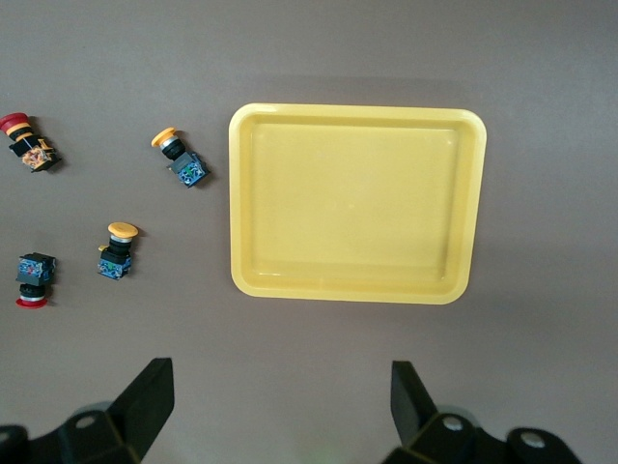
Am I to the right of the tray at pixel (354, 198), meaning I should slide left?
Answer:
No.
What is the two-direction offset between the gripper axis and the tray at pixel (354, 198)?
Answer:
Right by 7.5 cm and up by 6.6 cm.
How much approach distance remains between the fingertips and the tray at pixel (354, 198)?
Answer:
Approx. 37.1 cm.
